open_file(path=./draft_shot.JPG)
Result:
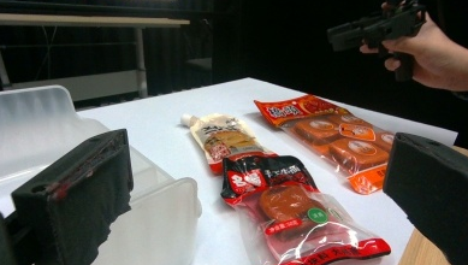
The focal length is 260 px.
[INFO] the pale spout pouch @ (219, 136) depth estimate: 14.4 inches.
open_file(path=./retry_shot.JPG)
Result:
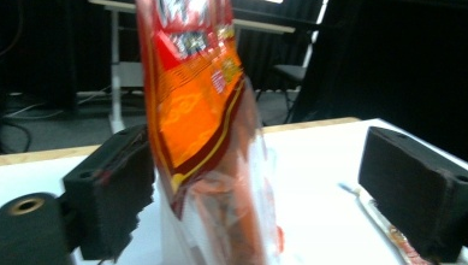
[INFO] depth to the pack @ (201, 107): 2.9 inches.
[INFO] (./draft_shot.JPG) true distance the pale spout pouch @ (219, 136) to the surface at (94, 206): 11.7 inches.
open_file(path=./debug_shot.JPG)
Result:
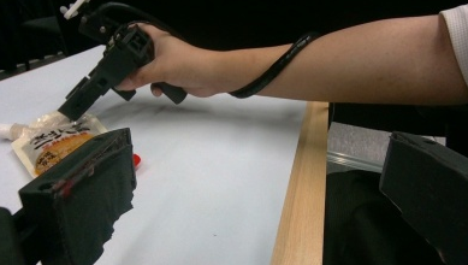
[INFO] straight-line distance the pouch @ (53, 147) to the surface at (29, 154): 1.0 inches.
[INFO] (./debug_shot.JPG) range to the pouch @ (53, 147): 10.8 inches.
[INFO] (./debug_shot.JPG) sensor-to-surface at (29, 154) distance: 10.8 inches.
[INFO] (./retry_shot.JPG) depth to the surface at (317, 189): 14.3 inches.
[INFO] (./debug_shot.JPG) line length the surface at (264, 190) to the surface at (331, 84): 5.3 inches.
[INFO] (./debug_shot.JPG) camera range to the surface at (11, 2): 74.5 inches.
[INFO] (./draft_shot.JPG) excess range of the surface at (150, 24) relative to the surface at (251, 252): 43.4 inches.
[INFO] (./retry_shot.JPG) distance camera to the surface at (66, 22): 47.2 inches.
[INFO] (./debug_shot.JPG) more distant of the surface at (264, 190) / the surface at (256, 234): The surface at (264, 190).
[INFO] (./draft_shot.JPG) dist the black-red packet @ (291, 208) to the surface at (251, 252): 2.1 inches.
